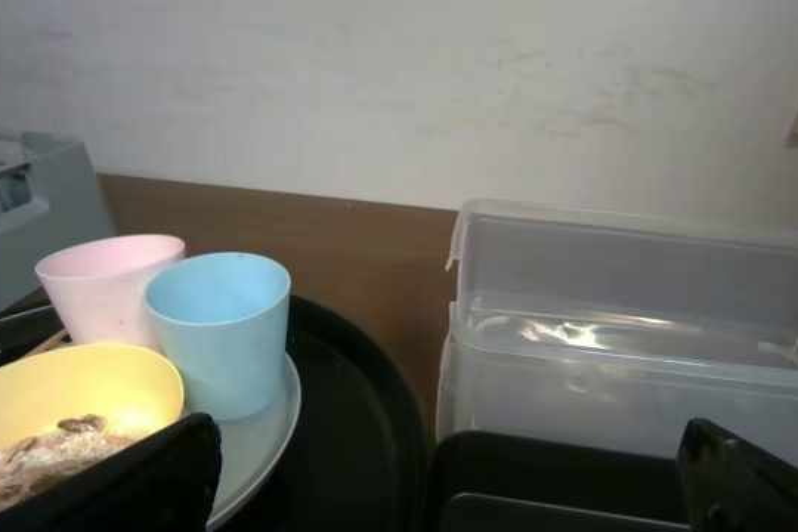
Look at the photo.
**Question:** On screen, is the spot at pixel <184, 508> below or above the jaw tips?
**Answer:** below

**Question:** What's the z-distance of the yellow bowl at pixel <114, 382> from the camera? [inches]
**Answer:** 10.7 inches

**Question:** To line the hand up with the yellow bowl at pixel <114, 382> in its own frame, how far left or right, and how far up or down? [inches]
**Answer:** left 7.5 inches, down 4.0 inches

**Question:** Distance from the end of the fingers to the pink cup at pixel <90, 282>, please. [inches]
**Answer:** 10.0 inches

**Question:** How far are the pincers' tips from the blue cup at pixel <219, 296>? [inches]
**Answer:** 9.7 inches

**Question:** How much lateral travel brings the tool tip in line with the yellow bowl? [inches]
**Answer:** left 7.5 inches

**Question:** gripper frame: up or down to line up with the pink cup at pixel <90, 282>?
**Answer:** down

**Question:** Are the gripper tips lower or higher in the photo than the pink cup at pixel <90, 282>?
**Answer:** lower

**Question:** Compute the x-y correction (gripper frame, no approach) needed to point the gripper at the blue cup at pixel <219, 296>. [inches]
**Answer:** left 5.6 inches, down 2.8 inches

